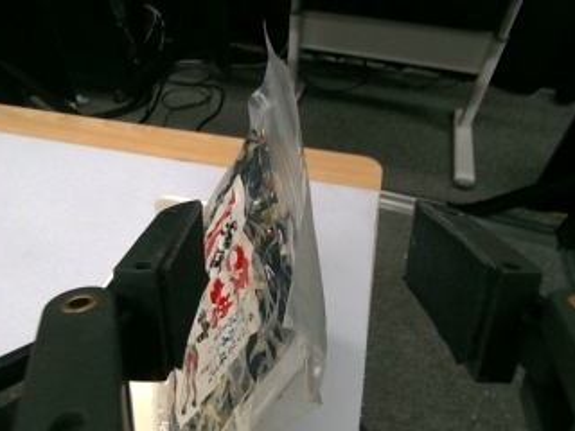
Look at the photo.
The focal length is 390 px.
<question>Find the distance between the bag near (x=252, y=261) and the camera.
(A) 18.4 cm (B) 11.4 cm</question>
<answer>(A) 18.4 cm</answer>
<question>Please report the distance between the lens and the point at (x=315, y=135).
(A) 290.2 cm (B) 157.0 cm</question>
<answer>(B) 157.0 cm</answer>
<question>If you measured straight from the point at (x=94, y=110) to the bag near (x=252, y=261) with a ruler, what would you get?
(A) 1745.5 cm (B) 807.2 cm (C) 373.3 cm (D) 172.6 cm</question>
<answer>(D) 172.6 cm</answer>
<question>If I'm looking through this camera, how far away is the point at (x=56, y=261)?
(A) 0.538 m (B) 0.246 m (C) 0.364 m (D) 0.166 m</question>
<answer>(C) 0.364 m</answer>
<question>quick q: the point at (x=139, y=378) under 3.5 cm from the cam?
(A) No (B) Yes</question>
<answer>(A) No</answer>
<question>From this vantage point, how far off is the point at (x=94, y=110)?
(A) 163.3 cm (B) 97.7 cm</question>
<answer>(A) 163.3 cm</answer>
